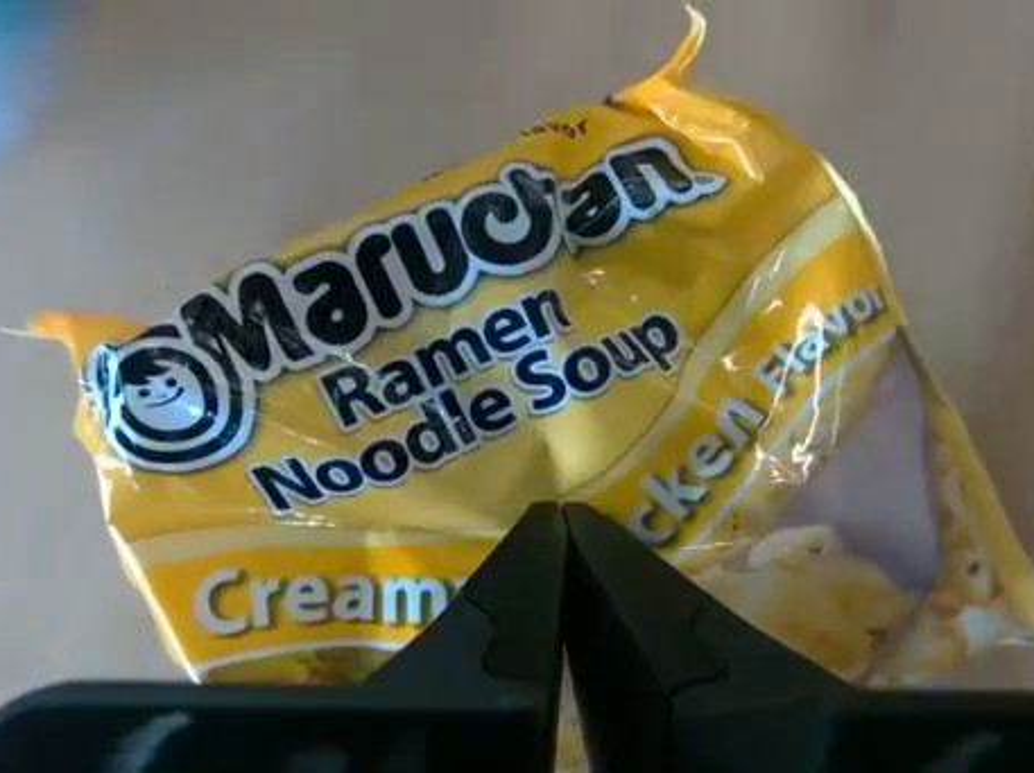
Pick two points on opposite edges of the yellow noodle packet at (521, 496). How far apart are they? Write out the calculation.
Real size ≈ 11.9 cm
Edges: (180, 661), (899, 314)
Size in the image = √((899 - 180)² + (661 - 314)²) = 798 px
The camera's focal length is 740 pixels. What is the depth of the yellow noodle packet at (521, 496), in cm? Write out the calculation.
Depth = focal length · real size / size in the image = 740 · 11.9 / 798 = 11.0 cm
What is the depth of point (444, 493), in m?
0.107
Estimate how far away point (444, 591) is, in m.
0.106
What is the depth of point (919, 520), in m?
0.116
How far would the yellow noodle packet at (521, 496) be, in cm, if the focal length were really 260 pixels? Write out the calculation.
Depth = focal length · real size / size in the image = 260 · 11.9 / 798 = 3.9 cm
